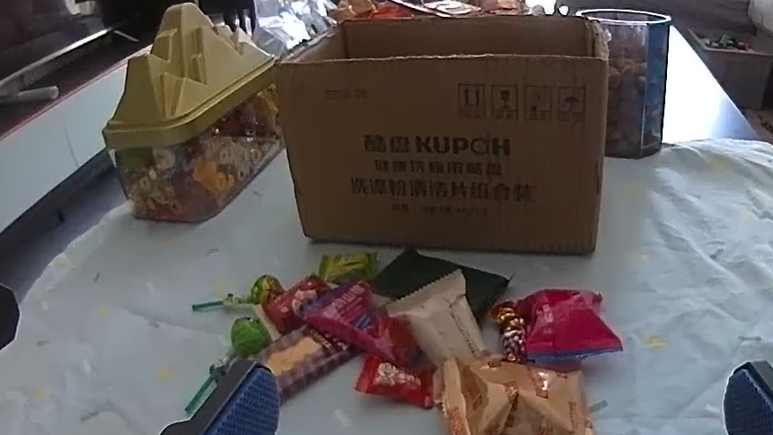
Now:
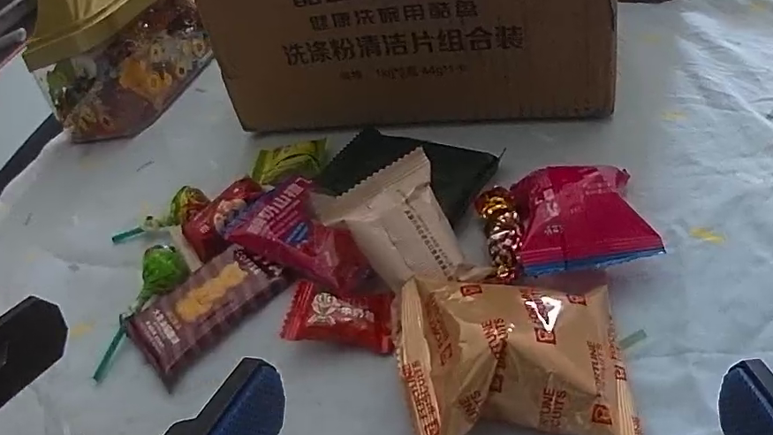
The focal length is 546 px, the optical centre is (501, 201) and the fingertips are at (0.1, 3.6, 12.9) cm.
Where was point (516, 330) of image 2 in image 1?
[524, 388]
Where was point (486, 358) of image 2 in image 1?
[504, 404]
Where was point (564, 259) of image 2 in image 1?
[554, 351]
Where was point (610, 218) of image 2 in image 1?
[587, 327]
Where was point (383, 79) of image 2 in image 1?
[425, 213]
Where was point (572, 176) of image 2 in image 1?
[562, 296]
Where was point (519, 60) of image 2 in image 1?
[528, 210]
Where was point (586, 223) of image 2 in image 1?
[569, 328]
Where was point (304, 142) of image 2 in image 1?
[359, 253]
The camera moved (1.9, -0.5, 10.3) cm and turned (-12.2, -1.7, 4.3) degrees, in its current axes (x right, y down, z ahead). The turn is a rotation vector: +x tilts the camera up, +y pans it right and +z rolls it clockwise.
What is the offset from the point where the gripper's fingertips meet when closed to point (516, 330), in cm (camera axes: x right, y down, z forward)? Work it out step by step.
Same point in image 1: (524, 388)
Lens distortion: too large to triangulate
Depth ≈ 16.0 cm
Right of the camera = (x - centre x) * depth / focal length = (516 - 501) * 16.0 / 546 = 0.4 cm
Down from the camera = (y - centre y) * depth / focal length = (330 - 201) * 16.0 / 546 = 3.8 cm
From the fingertips = (right, down, depth) - fingertips = (0.4, 3.8, 16.0) - (0.1, 3.6, 12.9) = (0.3, 0.2, 3.1) cm
Between the fingers? no
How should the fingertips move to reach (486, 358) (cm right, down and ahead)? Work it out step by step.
Same point in image 1: (504, 404)
Lens distortion: too large to triangulate
Depth ≈ 15.5 cm
Right of the camera = (x - centre x) * depth / focal length = (486 - 501) * 15.5 / 546 = -0.4 cm
Down from the camera = (y - centre y) * depth / focal length = (358 - 201) * 15.5 / 546 = 4.5 cm
From the fingertips = (right, down, depth) - fingertips = (-0.4, 4.5, 15.5) - (0.1, 3.6, 12.9) = (-0.5, 0.9, 2.6) cm
Between the fingers? no
